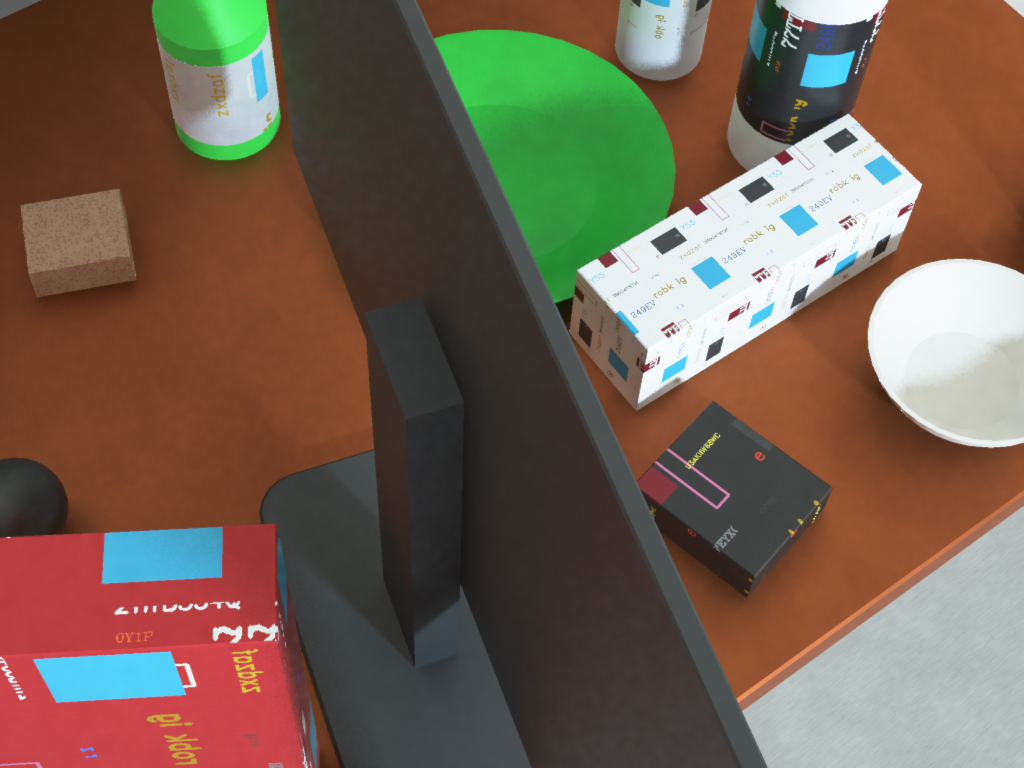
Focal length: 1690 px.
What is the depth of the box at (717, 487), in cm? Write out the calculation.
Physical size ≈ 8.9 cm
Opposite edges: (667, 449), (792, 544)
Size in the image = √((792 - 667)² + (544 - 449)²) = 157 px
Depth = focal length × physical size / size in the image = 1690 × 8.9 / 157 = 95.8 cm
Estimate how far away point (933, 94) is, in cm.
115.3
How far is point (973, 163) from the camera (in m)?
1.123
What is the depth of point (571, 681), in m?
0.650
